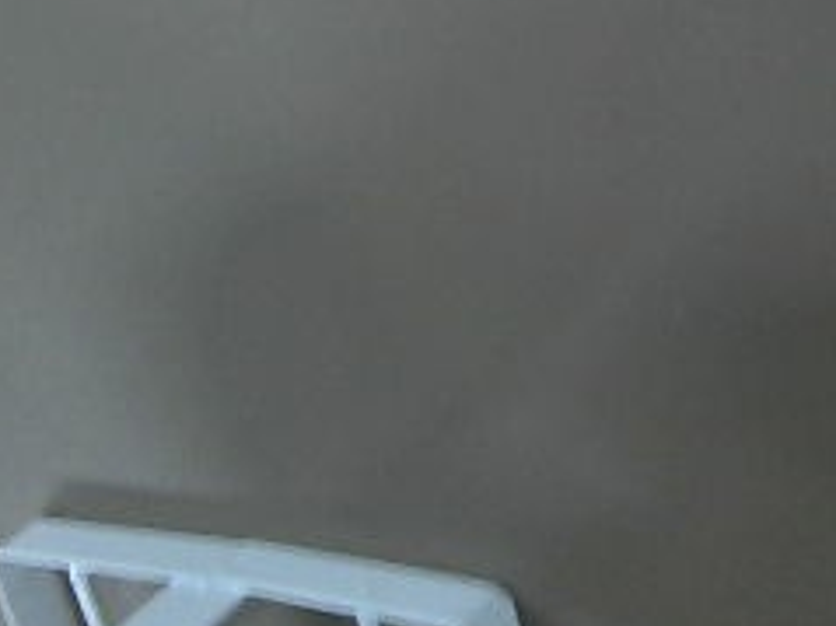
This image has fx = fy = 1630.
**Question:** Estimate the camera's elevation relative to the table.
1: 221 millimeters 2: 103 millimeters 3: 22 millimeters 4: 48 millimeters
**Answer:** 1: 221 millimeters

